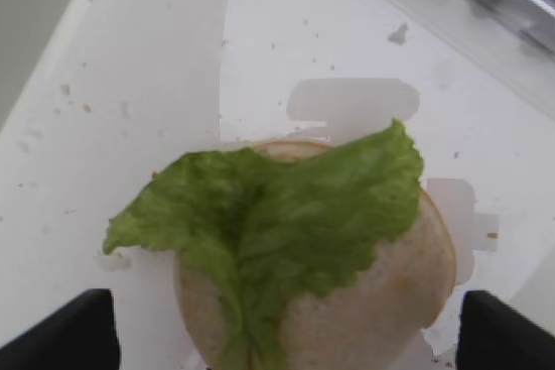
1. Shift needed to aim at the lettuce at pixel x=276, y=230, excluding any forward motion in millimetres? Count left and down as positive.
[3, -16]
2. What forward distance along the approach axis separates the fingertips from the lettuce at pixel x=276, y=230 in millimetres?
20
